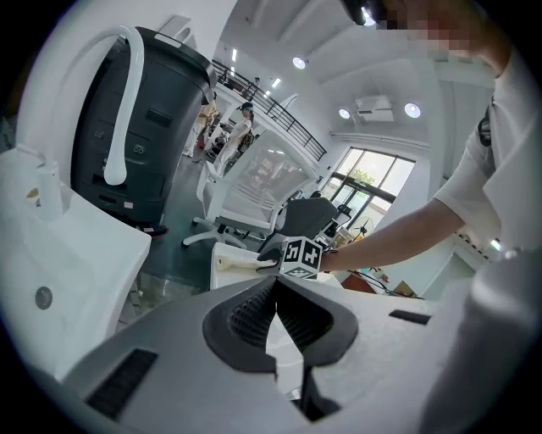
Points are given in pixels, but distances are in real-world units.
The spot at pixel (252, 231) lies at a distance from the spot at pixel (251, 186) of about 29 cm.
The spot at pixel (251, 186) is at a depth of 68 cm.
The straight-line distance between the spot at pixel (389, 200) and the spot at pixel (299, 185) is 468 cm.
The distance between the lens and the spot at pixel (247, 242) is 134 cm.
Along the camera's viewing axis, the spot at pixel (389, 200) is 347 cm out.
